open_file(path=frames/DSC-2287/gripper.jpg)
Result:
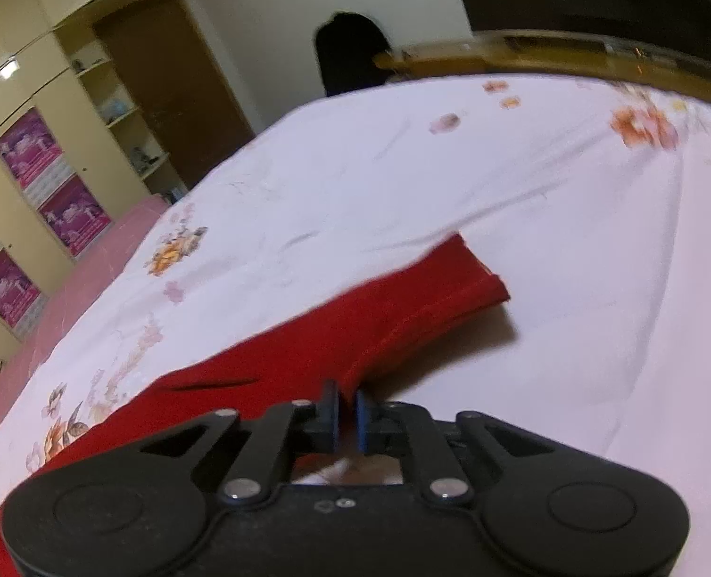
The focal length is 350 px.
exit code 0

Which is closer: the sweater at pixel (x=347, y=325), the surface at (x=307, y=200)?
the sweater at pixel (x=347, y=325)
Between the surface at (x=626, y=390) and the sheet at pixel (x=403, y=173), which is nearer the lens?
the surface at (x=626, y=390)
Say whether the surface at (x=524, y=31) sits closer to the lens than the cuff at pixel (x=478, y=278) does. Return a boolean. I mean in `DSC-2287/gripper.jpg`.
false
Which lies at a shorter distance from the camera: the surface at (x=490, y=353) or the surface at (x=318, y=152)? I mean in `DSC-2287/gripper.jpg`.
the surface at (x=490, y=353)
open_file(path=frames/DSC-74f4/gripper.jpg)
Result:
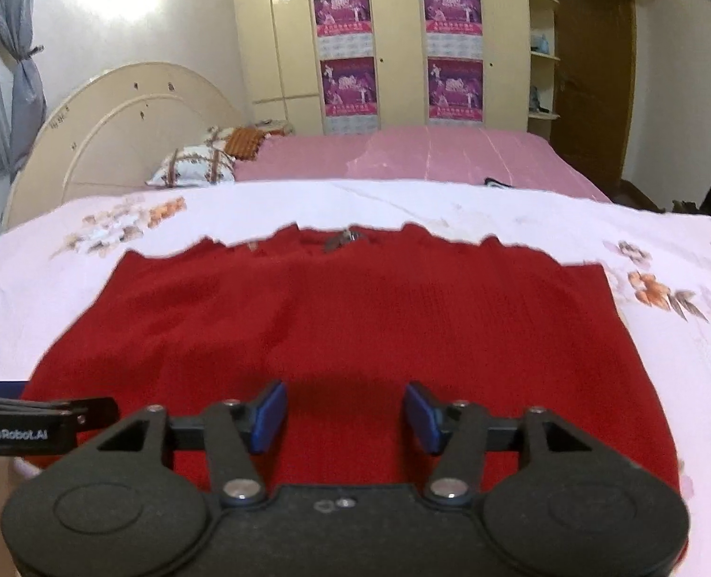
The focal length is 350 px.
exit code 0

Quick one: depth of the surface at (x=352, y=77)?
approximately 87.6 inches
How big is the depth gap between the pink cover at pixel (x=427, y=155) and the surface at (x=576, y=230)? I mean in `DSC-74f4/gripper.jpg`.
approximately 38.1 inches
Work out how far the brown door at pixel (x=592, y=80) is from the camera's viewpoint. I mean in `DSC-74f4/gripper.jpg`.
approximately 83.7 inches
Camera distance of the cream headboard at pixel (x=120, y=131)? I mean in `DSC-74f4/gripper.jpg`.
approximately 48.3 inches
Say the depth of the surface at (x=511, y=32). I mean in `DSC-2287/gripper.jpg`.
approximately 38.7 inches
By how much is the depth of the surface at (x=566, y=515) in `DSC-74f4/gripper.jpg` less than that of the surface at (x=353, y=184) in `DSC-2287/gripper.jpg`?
9.4 inches
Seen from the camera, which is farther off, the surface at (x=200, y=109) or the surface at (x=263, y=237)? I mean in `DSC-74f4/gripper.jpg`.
the surface at (x=200, y=109)
